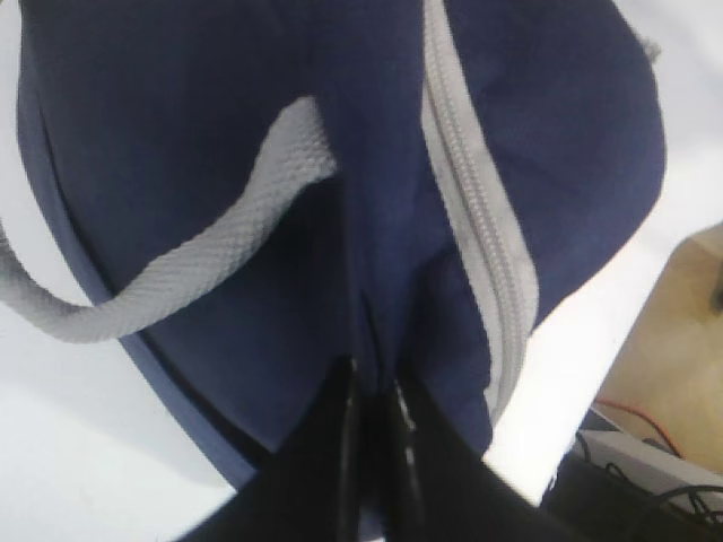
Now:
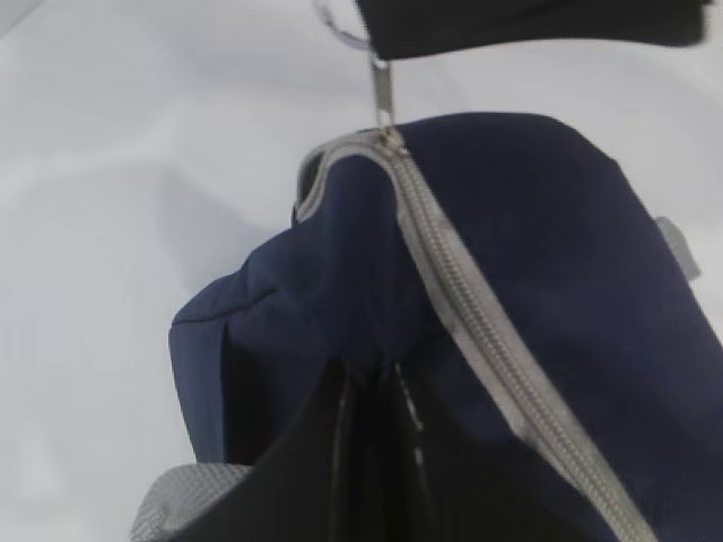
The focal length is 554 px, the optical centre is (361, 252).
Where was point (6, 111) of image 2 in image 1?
out of view
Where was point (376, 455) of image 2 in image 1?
on the gripper
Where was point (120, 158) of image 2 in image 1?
out of view
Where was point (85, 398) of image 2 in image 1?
out of view
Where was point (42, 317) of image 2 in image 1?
out of view
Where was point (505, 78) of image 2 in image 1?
out of view
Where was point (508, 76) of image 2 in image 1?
out of view
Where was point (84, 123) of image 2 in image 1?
out of view
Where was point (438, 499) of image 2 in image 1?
on the gripper
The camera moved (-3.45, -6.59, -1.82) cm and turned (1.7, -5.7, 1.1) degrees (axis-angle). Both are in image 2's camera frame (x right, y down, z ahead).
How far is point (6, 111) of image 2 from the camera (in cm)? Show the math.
In image 1: out of view, so can't triangulate
Depth ≈ 40.8 cm
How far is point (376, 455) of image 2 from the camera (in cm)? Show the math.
In image 1: it moves with the camera, so can't triangulate
Depth ≈ 10.2 cm
